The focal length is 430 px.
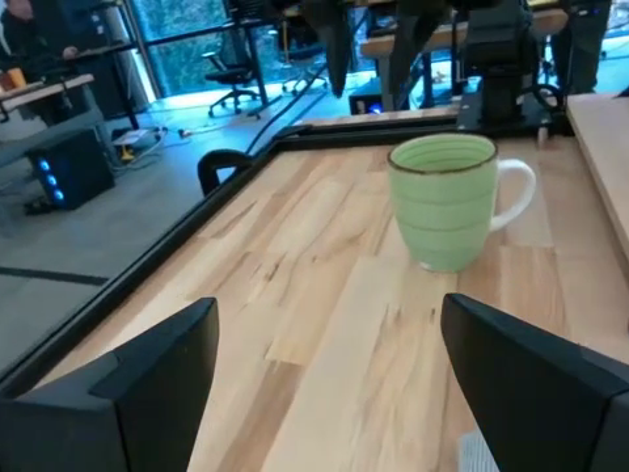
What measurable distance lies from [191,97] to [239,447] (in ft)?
16.938

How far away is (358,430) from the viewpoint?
0.857 feet

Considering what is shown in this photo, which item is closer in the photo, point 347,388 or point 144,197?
point 347,388

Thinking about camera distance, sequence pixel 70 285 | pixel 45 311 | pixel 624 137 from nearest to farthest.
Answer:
1. pixel 624 137
2. pixel 45 311
3. pixel 70 285

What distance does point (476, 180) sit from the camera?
326mm

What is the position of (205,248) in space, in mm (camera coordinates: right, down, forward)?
(-131, 15, 499)

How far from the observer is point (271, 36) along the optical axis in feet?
14.609

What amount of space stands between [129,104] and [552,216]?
15.339ft

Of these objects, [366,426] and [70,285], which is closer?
[366,426]

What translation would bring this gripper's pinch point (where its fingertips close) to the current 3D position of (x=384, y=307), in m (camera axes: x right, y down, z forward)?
(0.055, 0.039, 0.248)

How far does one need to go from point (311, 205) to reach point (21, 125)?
3645 mm

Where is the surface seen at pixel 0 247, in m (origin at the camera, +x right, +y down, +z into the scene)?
(-2.134, 0.076, 2.732)

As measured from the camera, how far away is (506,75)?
1.970ft

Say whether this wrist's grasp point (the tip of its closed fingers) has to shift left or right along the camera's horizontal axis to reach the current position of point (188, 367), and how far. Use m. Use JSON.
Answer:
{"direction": "left", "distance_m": 0.028}

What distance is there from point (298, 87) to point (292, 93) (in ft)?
0.302

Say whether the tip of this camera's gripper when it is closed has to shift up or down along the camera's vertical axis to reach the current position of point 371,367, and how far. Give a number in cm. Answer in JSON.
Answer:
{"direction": "down", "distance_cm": 7.3}

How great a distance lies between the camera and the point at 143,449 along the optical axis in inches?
2.52

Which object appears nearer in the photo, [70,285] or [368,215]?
[368,215]

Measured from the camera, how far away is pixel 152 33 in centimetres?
459.7

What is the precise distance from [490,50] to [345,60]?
317mm

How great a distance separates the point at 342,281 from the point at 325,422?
0.152 metres

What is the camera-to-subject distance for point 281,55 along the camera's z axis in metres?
4.520

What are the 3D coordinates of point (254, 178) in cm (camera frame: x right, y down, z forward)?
(-9.6, -9.0, 67.1)

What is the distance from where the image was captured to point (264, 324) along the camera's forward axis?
0.364 meters

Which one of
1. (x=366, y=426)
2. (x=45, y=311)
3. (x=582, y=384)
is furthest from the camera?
(x=45, y=311)

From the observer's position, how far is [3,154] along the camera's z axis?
291.0cm

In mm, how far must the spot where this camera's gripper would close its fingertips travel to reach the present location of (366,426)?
184
